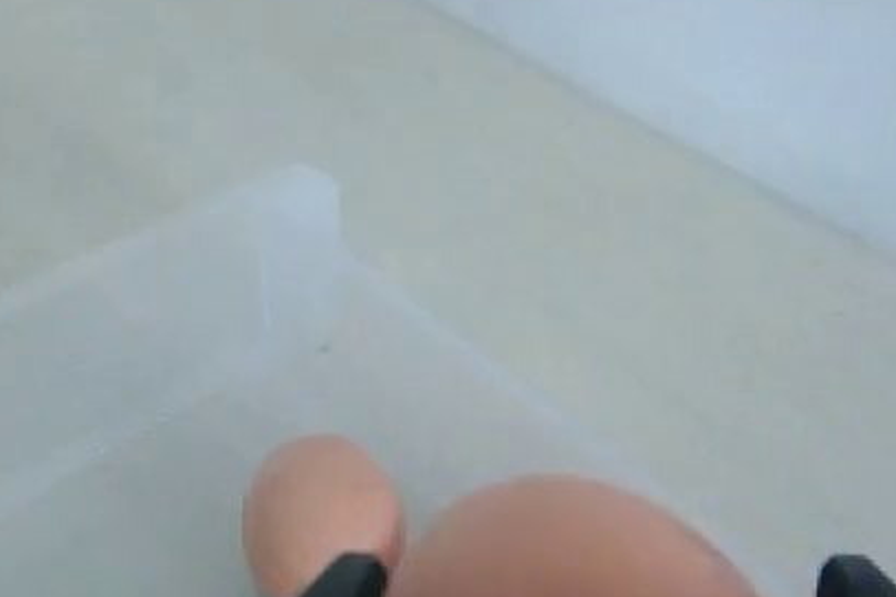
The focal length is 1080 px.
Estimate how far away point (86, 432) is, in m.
0.349
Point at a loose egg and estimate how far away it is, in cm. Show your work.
Location: (318, 514)
Endpoints: (244, 538), (392, 488)
Apparent size = sqrt((392 - 244)^2 + (538 - 488)^2) = 156 px
Real size: about 4.1 cm
Distance from the camera = focal length * real size / apparent size = 1080 * 4.1 / 156 = 28.4 cm
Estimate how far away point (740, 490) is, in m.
0.378
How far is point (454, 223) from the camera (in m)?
0.464
